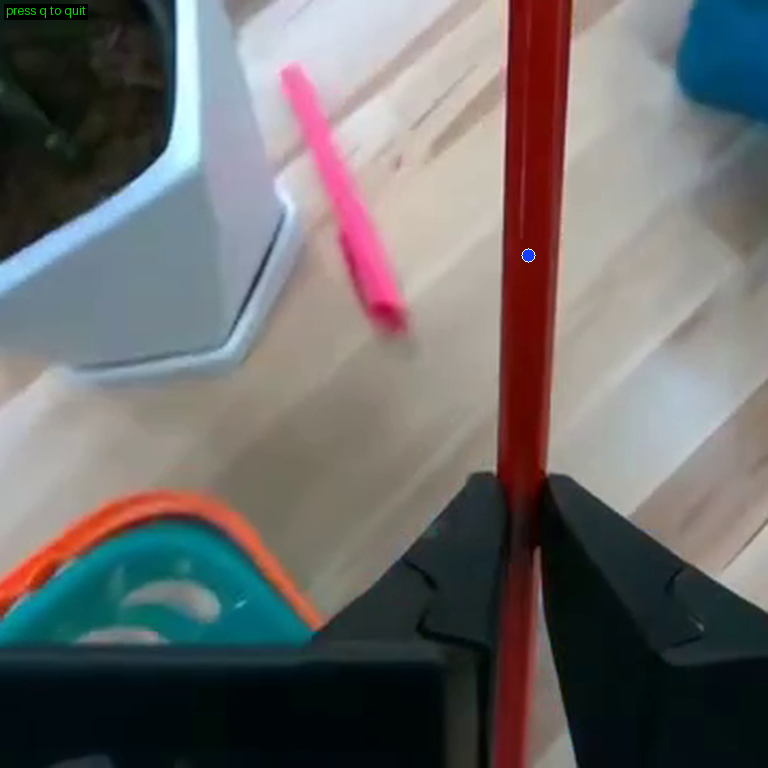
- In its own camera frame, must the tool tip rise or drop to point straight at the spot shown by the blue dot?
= up
